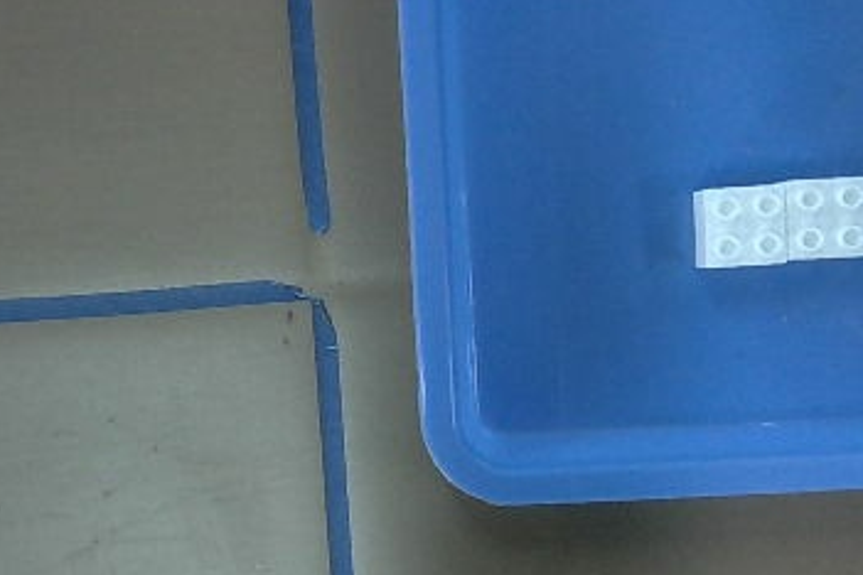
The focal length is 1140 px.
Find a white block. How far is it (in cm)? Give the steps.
Pixel: (827, 210)
Endpoints: (824, 180), (828, 257)
Size in pixels = √((828 - 824)² + (257 - 180)²) = 77 px
Actual size ≈ 3.0 cm
Distance = focal length · actual size / size in pixels = 1140 · 3.0 / 77 = 44.4 cm
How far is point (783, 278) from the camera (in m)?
0.480
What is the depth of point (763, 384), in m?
0.485
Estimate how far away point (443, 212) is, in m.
0.455
